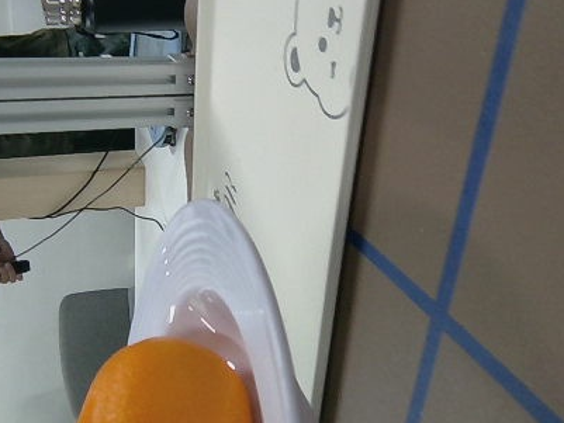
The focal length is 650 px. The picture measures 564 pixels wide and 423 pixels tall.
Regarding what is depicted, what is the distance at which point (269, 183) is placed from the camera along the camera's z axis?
0.502 metres

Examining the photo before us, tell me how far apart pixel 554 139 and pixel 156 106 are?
1.418 feet

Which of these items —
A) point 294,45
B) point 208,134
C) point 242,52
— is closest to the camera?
point 294,45

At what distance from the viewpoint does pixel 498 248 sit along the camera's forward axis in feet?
0.959

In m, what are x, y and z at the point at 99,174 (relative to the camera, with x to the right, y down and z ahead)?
(-0.374, -0.075, 1.304)

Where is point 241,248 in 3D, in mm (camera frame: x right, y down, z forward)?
(-11, 10, 174)

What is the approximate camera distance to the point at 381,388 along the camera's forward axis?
0.390 meters

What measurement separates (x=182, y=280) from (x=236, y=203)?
1.149 feet

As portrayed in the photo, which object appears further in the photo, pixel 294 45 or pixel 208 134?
pixel 208 134

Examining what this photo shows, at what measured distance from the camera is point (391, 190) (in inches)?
14.21

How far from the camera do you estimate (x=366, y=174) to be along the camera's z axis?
381 mm

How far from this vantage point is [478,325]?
310 millimetres

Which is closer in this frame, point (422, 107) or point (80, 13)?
point (422, 107)

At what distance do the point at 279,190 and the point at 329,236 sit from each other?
9.4cm

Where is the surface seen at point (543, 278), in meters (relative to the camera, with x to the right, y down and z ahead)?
(0.105, 0.027, 0.272)

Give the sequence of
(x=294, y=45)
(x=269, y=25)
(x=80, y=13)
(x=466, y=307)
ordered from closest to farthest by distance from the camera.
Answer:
(x=466, y=307) < (x=294, y=45) < (x=269, y=25) < (x=80, y=13)

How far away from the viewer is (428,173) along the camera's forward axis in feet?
1.086

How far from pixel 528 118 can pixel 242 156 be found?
30.4cm

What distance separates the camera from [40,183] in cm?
126.8

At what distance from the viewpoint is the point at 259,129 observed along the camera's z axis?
50.9 cm

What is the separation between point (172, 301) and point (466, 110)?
16.2 cm

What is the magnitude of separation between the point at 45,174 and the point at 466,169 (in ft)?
3.641

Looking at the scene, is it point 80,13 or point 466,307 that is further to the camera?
point 80,13
